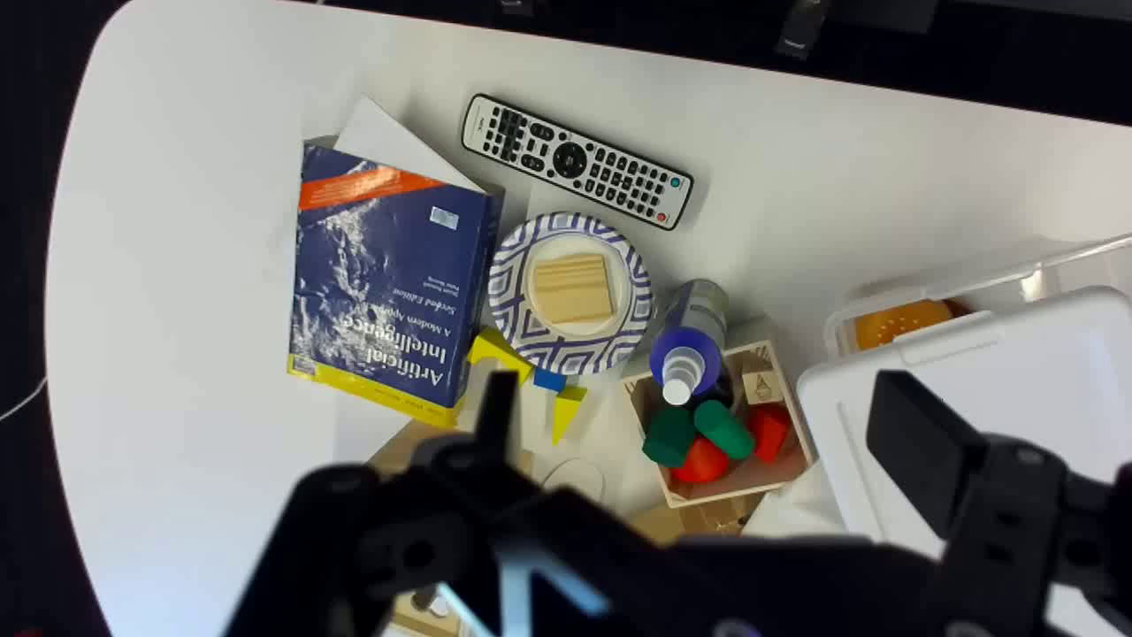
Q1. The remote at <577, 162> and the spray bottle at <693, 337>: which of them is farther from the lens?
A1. the remote

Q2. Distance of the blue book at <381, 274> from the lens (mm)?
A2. 605 mm

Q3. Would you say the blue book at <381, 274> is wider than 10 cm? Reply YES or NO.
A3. YES

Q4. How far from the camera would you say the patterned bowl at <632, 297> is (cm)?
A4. 56.8 cm

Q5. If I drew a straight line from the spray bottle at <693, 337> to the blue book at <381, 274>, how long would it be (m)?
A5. 0.307 m

